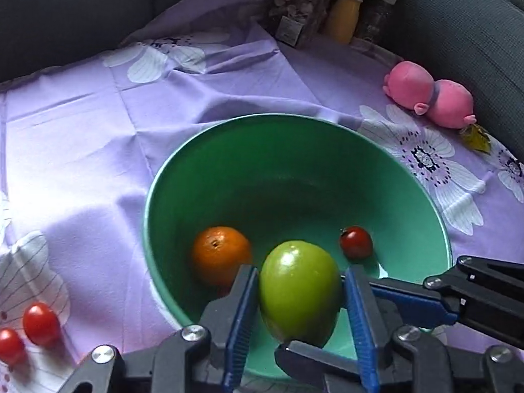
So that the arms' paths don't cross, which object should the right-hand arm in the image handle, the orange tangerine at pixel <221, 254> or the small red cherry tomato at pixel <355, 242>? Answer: the small red cherry tomato
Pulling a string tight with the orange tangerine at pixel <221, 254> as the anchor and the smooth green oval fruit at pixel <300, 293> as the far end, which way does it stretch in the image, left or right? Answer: right
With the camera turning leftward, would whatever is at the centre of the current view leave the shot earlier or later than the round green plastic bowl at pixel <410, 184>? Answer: later
